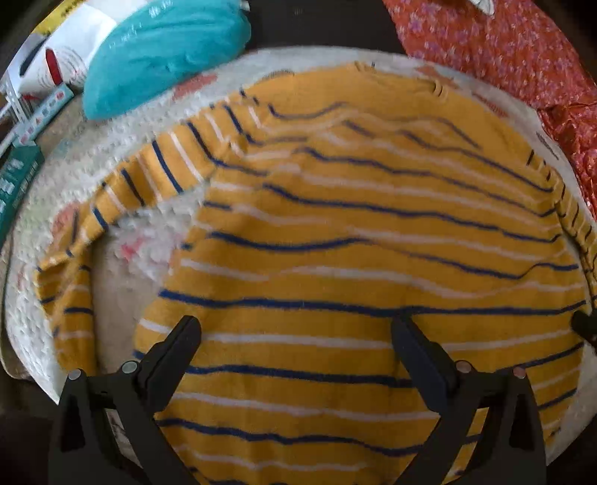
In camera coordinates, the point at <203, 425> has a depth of 0.093 m.
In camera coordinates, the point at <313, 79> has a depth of 0.245 m.
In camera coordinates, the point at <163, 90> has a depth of 0.292 m.
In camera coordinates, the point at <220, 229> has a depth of 0.134 m.
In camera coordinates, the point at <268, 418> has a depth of 0.096 m.
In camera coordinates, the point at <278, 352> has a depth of 0.112 m.
